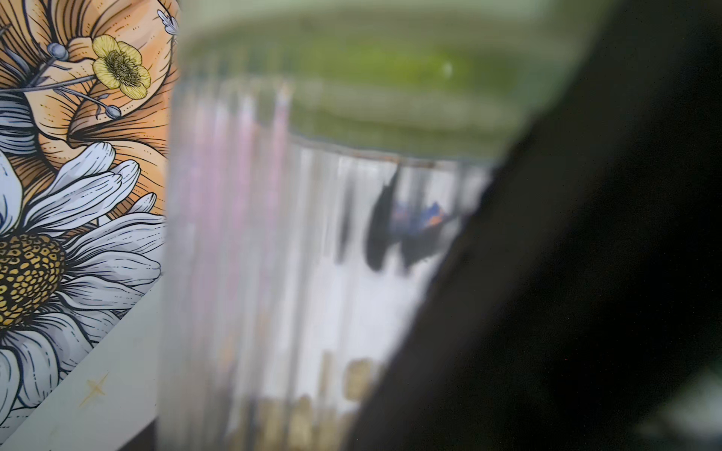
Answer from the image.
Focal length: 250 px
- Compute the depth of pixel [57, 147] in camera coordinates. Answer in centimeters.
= 27.8
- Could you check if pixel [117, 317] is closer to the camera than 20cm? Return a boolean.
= False
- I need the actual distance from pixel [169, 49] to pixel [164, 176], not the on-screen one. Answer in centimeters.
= 16.7
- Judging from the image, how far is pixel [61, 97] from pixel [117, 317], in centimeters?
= 27.9
